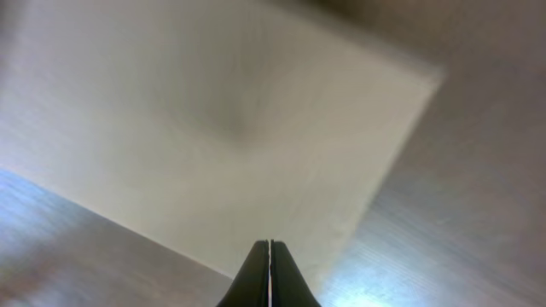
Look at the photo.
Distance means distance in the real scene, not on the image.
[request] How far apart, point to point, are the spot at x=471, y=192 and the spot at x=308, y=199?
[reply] 7.0 inches
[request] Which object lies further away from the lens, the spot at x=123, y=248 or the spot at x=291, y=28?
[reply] The spot at x=123, y=248
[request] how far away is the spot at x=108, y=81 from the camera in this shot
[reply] 5.6 inches
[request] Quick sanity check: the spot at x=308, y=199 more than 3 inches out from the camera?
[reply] Yep
